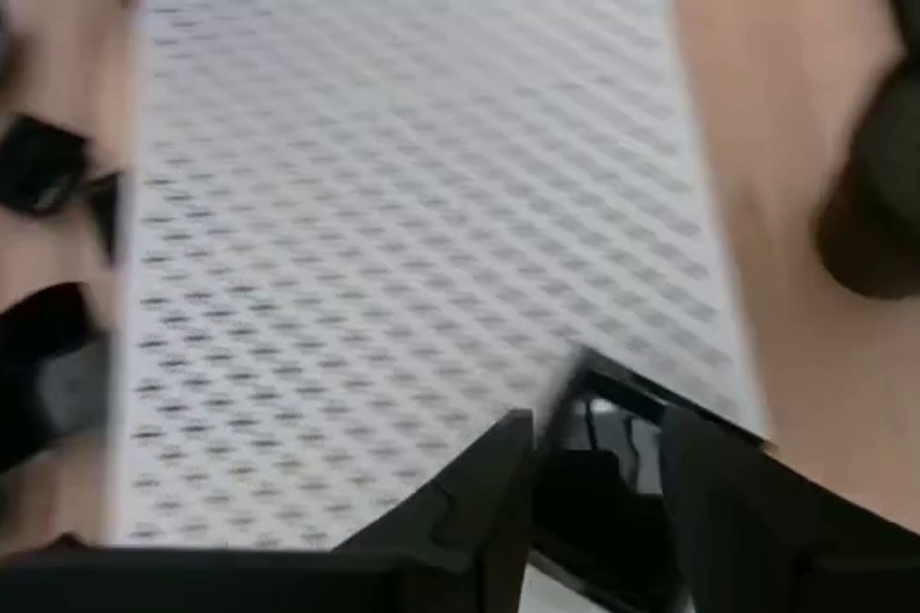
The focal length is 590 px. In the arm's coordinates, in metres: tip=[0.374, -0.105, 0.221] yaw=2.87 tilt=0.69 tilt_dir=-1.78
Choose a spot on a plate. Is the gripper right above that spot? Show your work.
Plate: at (606, 481)
Spot straight below the gripper: (583, 464)
Offset right in the picture ≈ 0.006 m
Offset up in the picture ≈ -0.004 m
Picture right, in the arm's axes = (cos(yaw), sin(yaw)) = (cos(2.87), sin(2.87)) = (-0.963, 0.268)
Picture up, in the arm's axes = (-sin(yaw), cos(yaw)) = (-0.268, -0.963)
Move = offset right * picture right + offset up * picture up = 0.006 * (-0.963, 0.268) + (-0.004) * (-0.268, -0.963) = (-0.005, 0.005) m
New position = tip + move = (0.374, -0.105) + (-0.005, 0.005) = (0.369, -0.100) m
Length of the move = sqrt((-0.005)^2 + 0.005^2) = 0.007 m
Lined up (within 0.02 m)? 0.007 < 0.02, so yes
